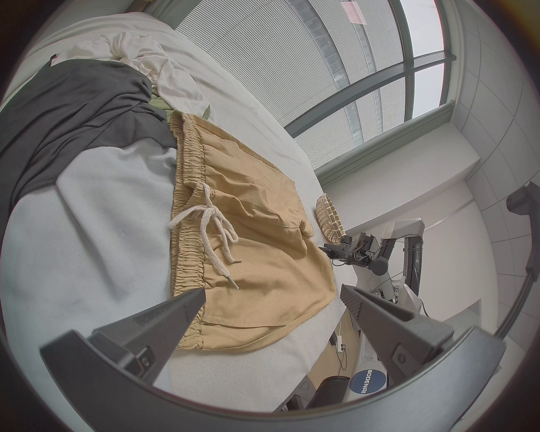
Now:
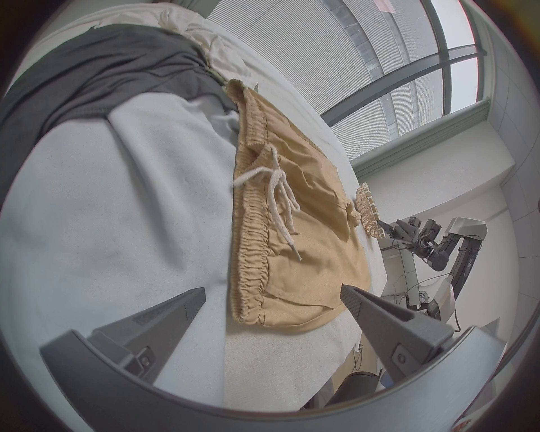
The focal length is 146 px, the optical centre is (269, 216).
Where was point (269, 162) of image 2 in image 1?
[203, 199]
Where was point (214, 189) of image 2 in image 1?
[149, 235]
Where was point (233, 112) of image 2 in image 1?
[171, 149]
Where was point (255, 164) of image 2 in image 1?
[189, 203]
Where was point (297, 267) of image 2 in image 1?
[238, 293]
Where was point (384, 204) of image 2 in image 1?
[350, 209]
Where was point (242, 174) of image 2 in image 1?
[177, 214]
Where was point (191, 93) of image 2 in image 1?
[126, 139]
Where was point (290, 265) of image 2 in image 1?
[229, 293]
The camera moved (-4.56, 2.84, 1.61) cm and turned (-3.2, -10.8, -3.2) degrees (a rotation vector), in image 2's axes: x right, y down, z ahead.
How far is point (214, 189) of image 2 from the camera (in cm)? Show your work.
Match in image 1: (149, 235)
Lens distortion: too large to triangulate
Depth by eye ~ 11.9 cm
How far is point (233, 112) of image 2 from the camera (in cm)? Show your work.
Match in image 1: (171, 149)
Lens distortion: too large to triangulate
Depth by eye ~ 15.5 cm
